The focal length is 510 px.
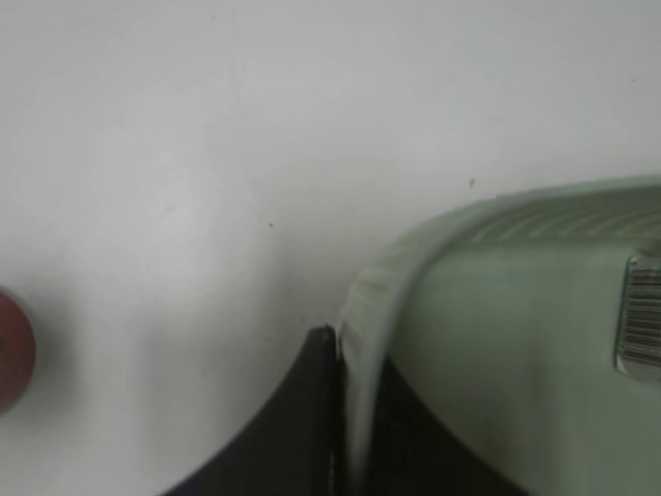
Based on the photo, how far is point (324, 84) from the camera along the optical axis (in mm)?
215

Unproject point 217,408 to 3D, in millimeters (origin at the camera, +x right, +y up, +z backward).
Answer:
(-46, -73, -210)

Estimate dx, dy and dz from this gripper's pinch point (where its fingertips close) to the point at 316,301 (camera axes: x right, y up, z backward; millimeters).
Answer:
(-8, 2, -96)

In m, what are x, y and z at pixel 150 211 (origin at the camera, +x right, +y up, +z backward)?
(-0.072, 0.008, -0.204)

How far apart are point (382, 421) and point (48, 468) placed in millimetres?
178

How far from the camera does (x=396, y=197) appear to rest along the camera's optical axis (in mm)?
221

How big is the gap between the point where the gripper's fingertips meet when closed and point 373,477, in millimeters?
55

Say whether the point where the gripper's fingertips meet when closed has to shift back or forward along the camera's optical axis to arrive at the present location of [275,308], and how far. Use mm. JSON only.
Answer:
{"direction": "forward", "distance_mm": 93}

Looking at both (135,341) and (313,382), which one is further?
(135,341)

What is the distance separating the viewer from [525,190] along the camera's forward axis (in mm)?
231

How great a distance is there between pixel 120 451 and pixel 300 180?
0.130 metres

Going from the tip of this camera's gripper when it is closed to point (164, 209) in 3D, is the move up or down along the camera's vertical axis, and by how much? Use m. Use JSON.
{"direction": "up", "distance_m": 0.041}

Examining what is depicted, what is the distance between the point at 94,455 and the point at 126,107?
13.7 centimetres

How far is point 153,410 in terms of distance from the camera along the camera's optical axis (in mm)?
205

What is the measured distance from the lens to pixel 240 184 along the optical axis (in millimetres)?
210

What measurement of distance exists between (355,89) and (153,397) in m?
0.152

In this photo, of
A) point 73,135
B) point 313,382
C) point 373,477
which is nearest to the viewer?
point 373,477

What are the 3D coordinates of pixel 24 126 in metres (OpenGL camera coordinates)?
(-0.117, 0.040, -0.195)

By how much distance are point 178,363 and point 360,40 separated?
6.08 inches

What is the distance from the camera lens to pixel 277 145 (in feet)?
0.696

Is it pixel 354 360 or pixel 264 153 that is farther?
pixel 264 153

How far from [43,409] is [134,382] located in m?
0.034

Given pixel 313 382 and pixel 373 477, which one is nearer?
pixel 373 477

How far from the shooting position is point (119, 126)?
20.1 centimetres

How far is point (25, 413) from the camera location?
197 millimetres

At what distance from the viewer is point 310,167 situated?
0.705 ft

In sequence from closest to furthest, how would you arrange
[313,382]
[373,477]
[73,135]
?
[373,477] < [313,382] < [73,135]
